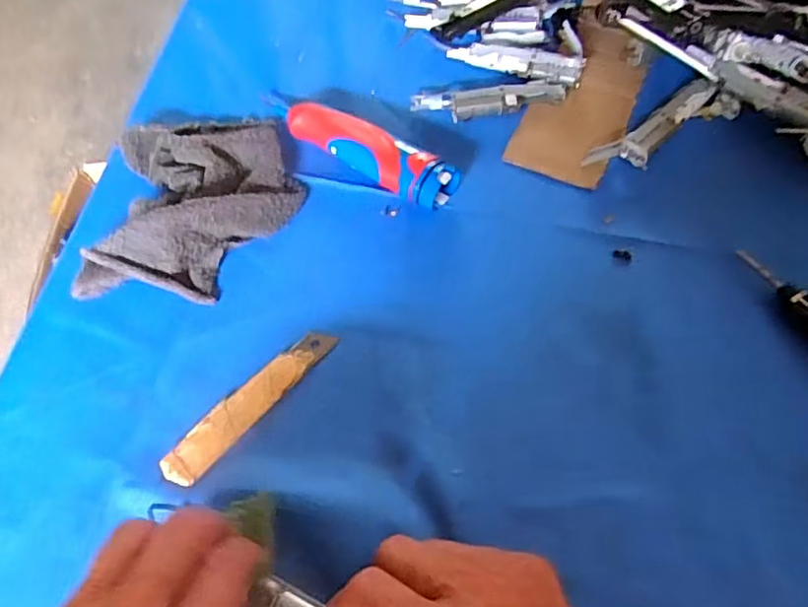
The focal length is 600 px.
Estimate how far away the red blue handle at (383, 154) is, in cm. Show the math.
Opposite edges: (287, 113), (453, 192)
Real span ≈ 12.4 cm
Apparent span = √((453 - 287)² + (192 - 113)²) = 184 px
Distance from the camera = focal length · real span / apparent span = 600 · 12.4 / 184 = 40.4 cm
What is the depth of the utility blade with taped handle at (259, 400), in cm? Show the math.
Opposite edges: (168, 481), (321, 333)
Real span ≈ 12.0 cm
Apparent span = √((321 - 168)² + (481 - 333)²) = 213 px
Distance from the camera = focal length · real span / apparent span = 600 · 12.0 / 213 = 33.8 cm
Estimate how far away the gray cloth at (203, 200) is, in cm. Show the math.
Opposite edges: (71, 293), (279, 126)
Real span ≈ 17.5 cm
Apparent span = √((279 - 71)² + (293 - 126)²) = 267 px
Distance from the camera = focal length · real span / apparent span = 600 · 17.5 / 267 = 39.3 cm
